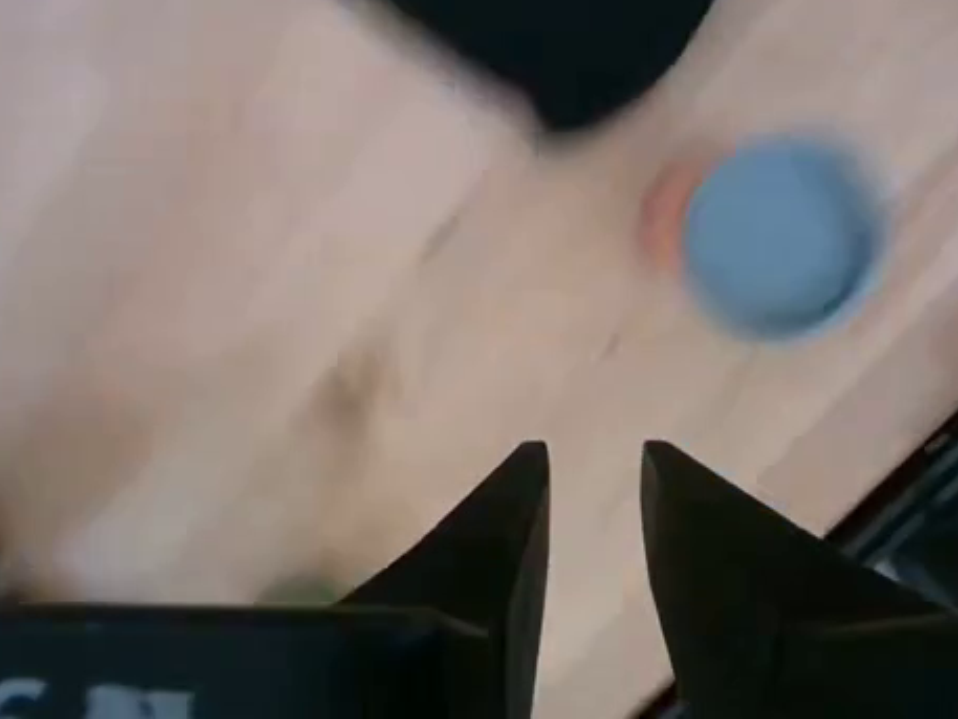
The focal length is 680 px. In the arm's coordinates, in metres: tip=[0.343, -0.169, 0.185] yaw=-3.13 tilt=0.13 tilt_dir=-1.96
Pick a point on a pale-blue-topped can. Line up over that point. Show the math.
Pale-blue-topped can: at (778, 233)
Where the gripper would land: (530, 293)
Error right in the image ~ 0.073 m
Error up in the image ~ 0.030 m
Image right, in the arm's axes = (cos(yaw), sin(yaw)) = (cos(-3.13), sin(-3.13)) = (-1.000, -0.012)
Image up, in the arm's axes = (-sin(yaw), cos(yaw)) = (0.012, -1.000)
Move = error right * image right + error up * image up = 0.073 * (-1.000, -0.012) + 0.030 * (0.012, -1.000) = (-0.073, -0.031) m
Target = tip + move = (0.343, -0.169) + (-0.073, -0.031) = (0.270, -0.200) m
Distance to move = sqrt((-0.073)**2 + (-0.031)**2) = 0.079 m
Lined up to begin with (within 0.02 m)? 0.079 >= 0.02, so no
